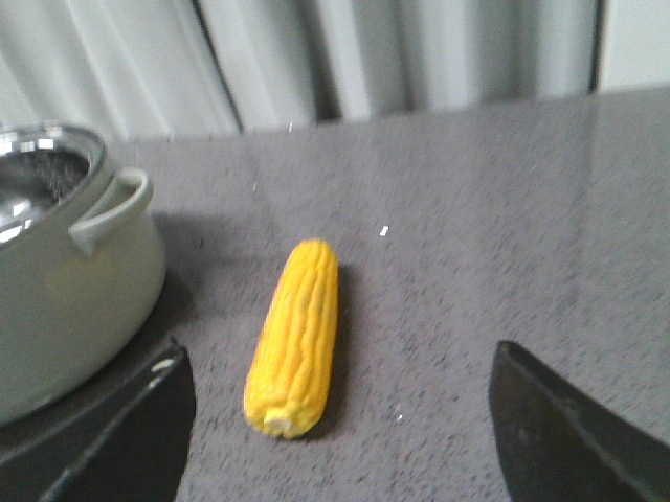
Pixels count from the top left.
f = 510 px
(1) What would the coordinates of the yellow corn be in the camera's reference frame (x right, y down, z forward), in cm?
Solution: (-2.9, 7.7, 29.5)
